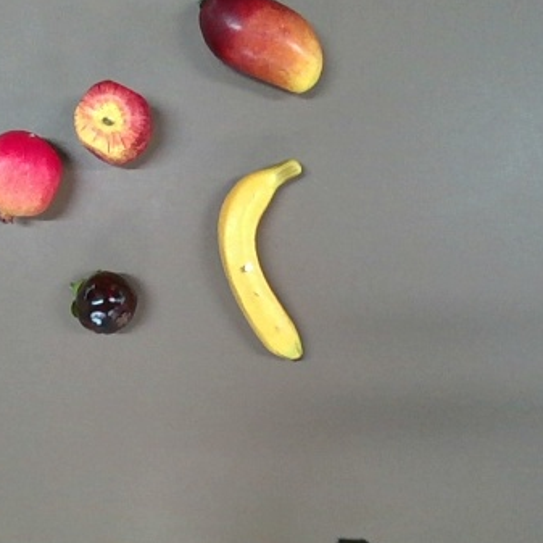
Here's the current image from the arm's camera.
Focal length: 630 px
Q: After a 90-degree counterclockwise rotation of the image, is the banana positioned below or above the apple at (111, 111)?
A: above
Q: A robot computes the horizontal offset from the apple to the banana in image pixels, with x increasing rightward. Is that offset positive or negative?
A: positive
